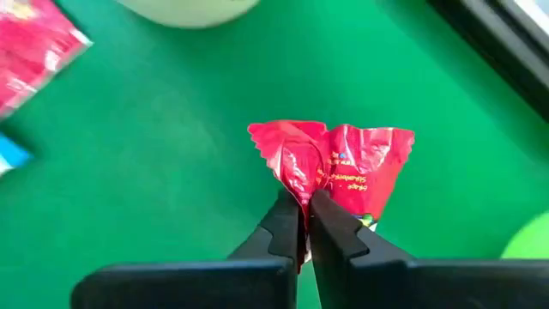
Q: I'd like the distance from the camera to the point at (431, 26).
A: approx. 15.5 cm
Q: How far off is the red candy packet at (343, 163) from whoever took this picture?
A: approx. 11.2 cm
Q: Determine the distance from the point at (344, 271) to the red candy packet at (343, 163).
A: approx. 5.7 cm
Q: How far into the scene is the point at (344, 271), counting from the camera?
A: approx. 6.1 cm
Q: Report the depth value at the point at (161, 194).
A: approx. 15.3 cm
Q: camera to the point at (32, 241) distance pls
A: approx. 15.0 cm
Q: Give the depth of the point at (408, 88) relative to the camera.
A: approx. 15.6 cm
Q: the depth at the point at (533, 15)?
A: approx. 14.3 cm
